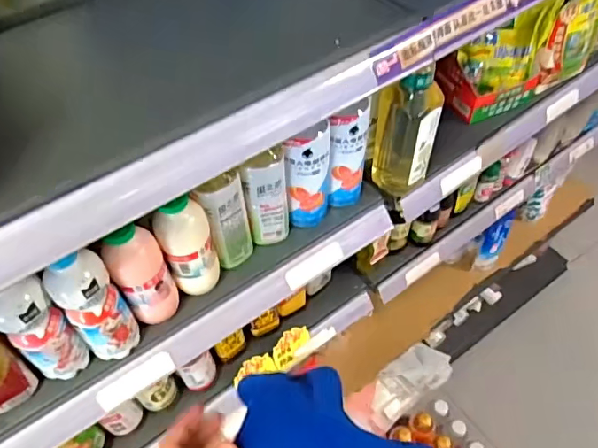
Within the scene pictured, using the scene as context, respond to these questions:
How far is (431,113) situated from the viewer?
662 mm

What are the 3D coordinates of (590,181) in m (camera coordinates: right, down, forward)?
(1.091, -0.161, 1.886)

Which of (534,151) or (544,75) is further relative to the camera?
(534,151)

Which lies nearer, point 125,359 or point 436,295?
point 125,359

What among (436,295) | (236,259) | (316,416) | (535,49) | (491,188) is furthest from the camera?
(436,295)

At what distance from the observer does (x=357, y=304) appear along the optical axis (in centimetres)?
97.2

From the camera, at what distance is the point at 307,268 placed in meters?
0.714

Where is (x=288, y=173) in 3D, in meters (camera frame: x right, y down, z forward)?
(-0.014, -0.067, 0.650)

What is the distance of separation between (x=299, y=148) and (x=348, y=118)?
7.8 centimetres

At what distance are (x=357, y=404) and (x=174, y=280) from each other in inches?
32.05

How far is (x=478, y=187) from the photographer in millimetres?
1051

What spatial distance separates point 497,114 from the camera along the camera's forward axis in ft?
2.845

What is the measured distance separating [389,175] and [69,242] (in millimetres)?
515

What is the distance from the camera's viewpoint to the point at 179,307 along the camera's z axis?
2.146ft

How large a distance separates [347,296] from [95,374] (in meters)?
0.512

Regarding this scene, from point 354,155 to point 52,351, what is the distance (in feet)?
1.466

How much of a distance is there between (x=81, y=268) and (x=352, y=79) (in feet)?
1.116

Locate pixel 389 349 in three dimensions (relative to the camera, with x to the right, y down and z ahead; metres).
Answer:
(0.219, 0.305, 1.207)

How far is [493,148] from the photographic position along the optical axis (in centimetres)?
83.5

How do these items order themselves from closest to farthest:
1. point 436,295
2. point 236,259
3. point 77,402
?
1. point 77,402
2. point 236,259
3. point 436,295

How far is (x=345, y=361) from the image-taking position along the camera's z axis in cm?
115.8

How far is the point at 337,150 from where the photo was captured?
2.185 ft

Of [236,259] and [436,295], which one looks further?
[436,295]
